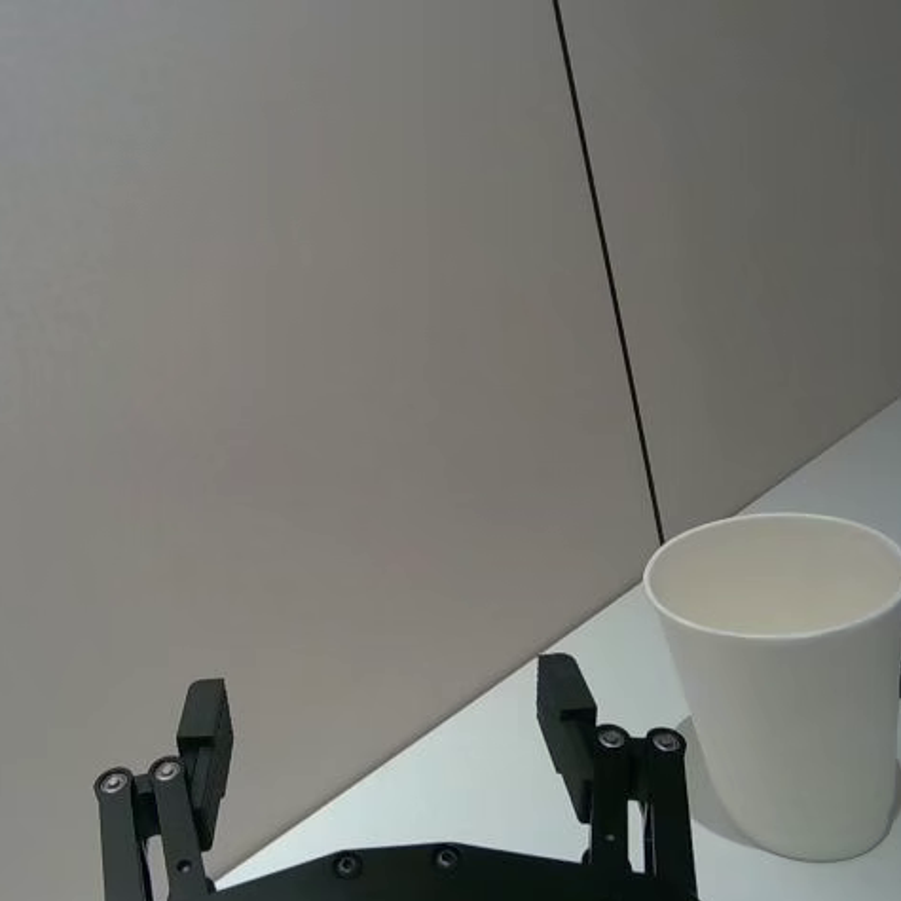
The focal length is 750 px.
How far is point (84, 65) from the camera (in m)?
0.292
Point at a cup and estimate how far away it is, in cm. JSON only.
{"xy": [786, 683], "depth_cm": 24.7}
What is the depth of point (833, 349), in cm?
59.9
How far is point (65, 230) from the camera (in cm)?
29.7
